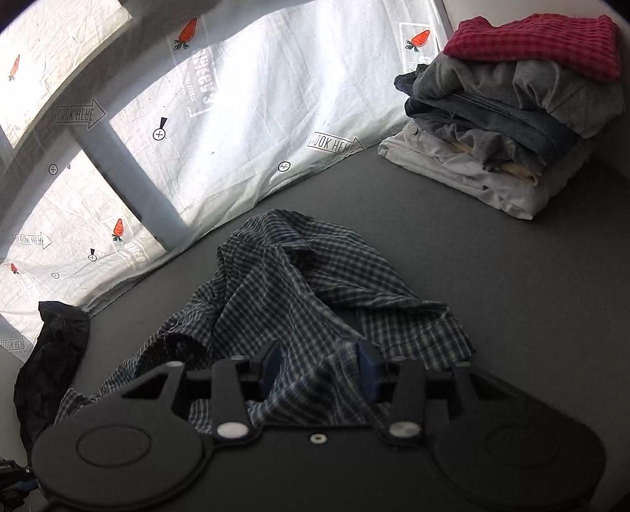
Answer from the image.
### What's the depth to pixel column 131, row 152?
roughly 0.49 metres

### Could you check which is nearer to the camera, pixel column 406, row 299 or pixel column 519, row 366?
pixel column 519, row 366

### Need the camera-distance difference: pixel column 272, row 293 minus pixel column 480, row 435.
roughly 0.33 metres

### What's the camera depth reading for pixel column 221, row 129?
roughly 0.53 metres

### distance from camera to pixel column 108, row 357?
roughly 0.52 metres

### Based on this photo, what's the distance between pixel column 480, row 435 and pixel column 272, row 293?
roughly 0.34 metres

